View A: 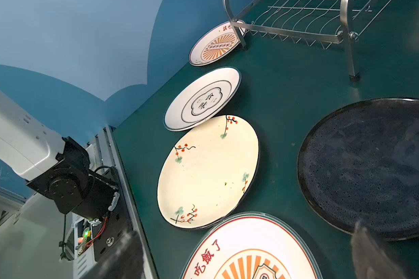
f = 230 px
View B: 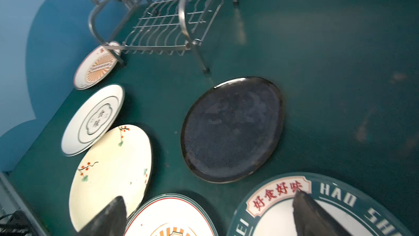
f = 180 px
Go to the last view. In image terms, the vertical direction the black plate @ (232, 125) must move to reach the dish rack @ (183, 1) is up.
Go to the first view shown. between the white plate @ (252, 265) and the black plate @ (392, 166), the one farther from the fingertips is the black plate.
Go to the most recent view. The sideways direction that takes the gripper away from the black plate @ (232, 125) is left.
